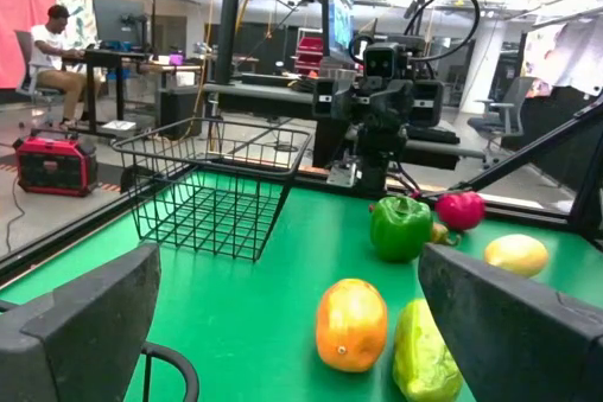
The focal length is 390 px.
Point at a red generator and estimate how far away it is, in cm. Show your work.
Position in the image: (57, 165)
Edges: (17, 163), (96, 163)
Size in the image = 96 - 17 = 79 px
Physical size ≈ 57.5 cm
Distance = focal length * physical size / size in the image = 390 * 57.5 / 79 = 283.9 cm
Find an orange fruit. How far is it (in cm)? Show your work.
Position in the image: (353, 314)
Edges: (351, 279), (351, 371)
Size in the image = 371 - 279 = 92 px
Physical size ≈ 7.2 cm
Distance = focal length * physical size / size in the image = 390 * 7.2 / 92 = 30.5 cm
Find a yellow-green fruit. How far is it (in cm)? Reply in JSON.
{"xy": [516, 253], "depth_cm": 47.0}
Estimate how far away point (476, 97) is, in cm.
469.7
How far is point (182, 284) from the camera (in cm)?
41.6
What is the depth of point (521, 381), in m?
0.07
